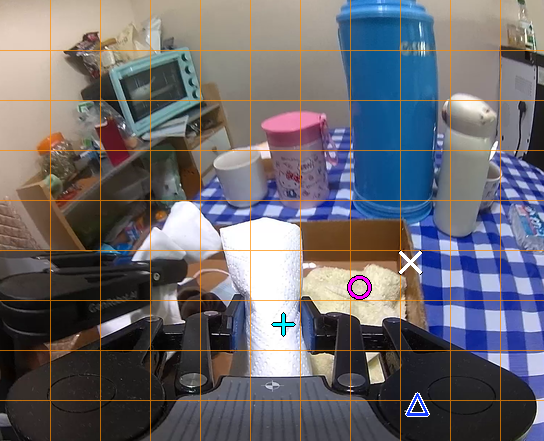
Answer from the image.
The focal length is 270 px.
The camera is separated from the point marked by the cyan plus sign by 11.9 cm.
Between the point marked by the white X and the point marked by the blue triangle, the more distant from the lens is the point marked by the white X.
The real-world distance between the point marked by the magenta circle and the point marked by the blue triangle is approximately 19.3 cm.
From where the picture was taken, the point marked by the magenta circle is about 22.7 cm away.
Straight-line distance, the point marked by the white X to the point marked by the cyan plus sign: 17.0 cm.
